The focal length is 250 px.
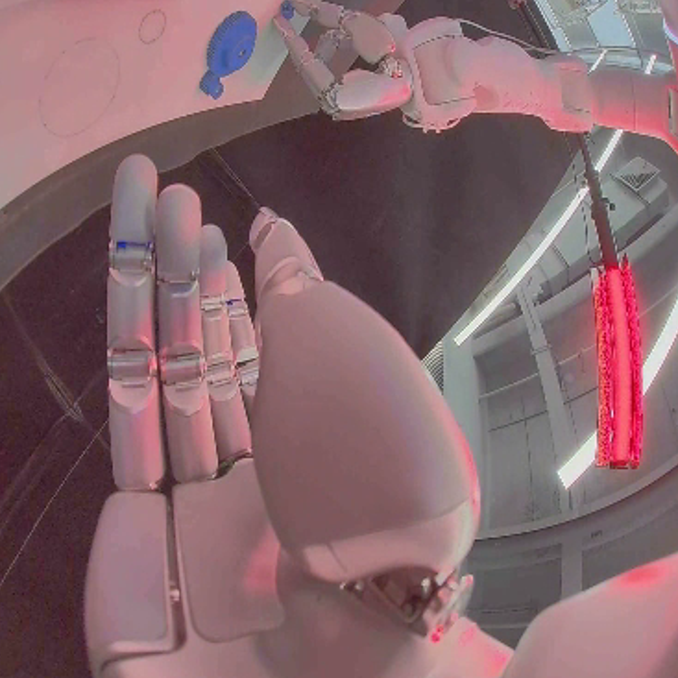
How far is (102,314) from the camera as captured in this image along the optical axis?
0.485 meters

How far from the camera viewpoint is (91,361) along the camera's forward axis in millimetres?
453

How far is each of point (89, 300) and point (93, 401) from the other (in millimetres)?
227

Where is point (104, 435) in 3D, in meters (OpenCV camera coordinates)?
(-0.609, 0.229, 0.462)

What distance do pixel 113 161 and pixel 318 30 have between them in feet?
1.132

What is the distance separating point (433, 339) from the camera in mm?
1183

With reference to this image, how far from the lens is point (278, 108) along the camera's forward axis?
0.400 meters

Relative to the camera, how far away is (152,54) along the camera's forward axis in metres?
0.101

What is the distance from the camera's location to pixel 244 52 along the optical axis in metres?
0.169

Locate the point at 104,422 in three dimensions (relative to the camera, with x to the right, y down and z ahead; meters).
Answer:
(-0.610, 0.201, 0.467)

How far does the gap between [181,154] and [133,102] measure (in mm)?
138

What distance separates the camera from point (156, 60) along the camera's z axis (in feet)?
0.354

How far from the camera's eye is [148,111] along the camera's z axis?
5.57 inches

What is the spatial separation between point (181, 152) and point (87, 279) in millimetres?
536

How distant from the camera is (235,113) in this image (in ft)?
0.952

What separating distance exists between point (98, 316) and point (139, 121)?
597 mm

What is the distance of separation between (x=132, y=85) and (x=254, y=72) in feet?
0.632

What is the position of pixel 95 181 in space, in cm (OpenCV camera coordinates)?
(-22.6, -11.4, 14.1)
